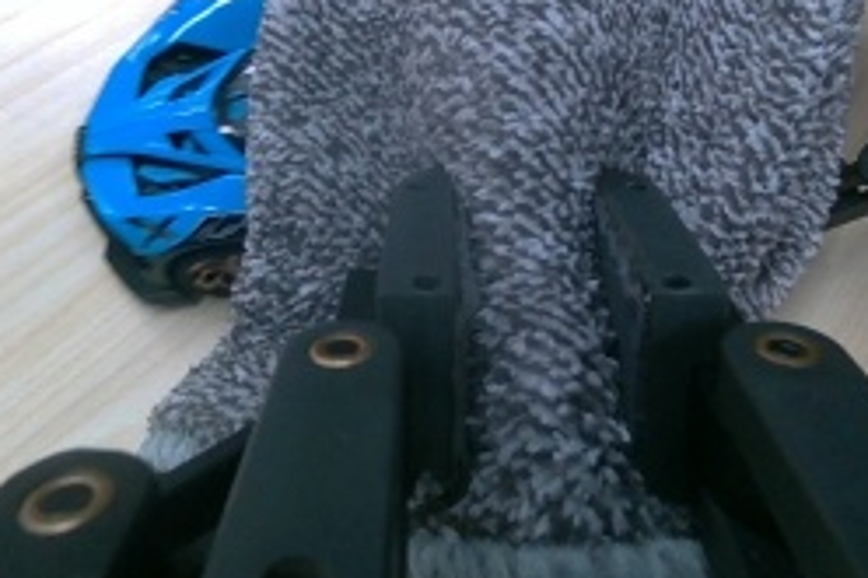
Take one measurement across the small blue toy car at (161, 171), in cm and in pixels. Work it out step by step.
Real size ≈ 6.6 cm
Edges: (150, 299), (177, 2)
Apparent size = √((177 - 150)² + (299 - 2)²) = 298 px
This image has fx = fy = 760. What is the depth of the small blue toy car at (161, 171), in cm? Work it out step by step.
Depth = focal length · real size / apparent size = 760 · 6.6 / 298 = 16.8 cm
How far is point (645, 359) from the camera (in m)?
0.075
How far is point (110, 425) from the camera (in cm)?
14.7
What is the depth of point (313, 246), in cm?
10.4
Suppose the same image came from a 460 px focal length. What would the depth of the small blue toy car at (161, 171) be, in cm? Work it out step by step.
Depth = focal length · real size / apparent size = 460 · 6.6 / 298 = 10.2 cm
